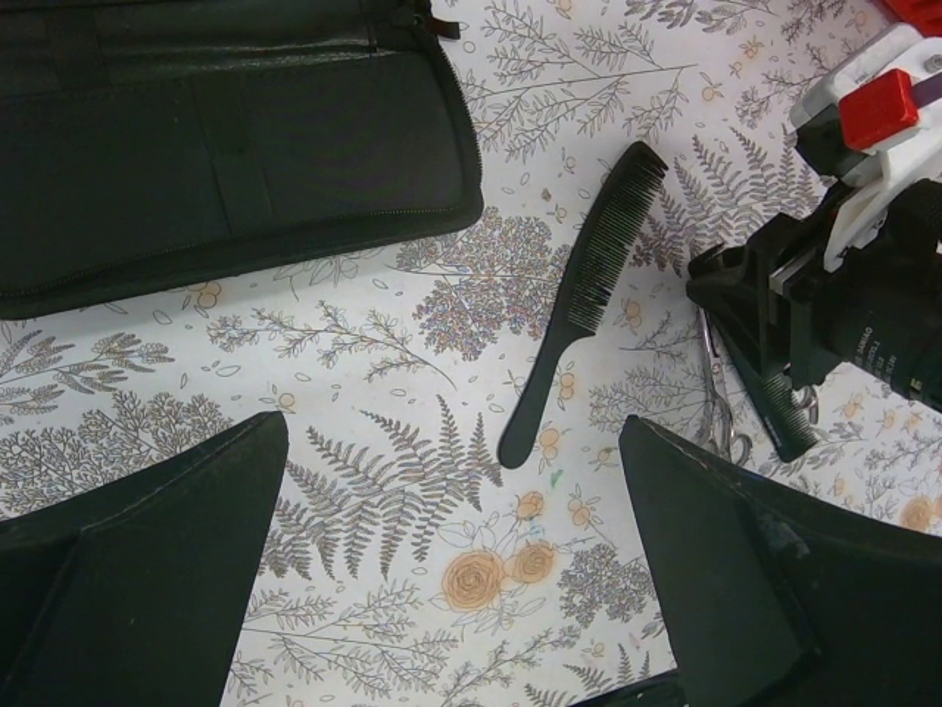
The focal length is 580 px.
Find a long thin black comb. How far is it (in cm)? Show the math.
Position in the image: (615, 217)
Edge pixels: (507, 465), (647, 147)
Apparent size = √((647 − 507)² + (465 − 147)²) = 347 px
Actual size ≈ 20.4 cm
Distance = focal length × actual size ÷ apparent size = 580 × 20.4 ÷ 347 = 34.1 cm
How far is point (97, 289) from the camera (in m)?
0.233
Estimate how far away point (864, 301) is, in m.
0.240
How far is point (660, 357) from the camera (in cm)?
37.1
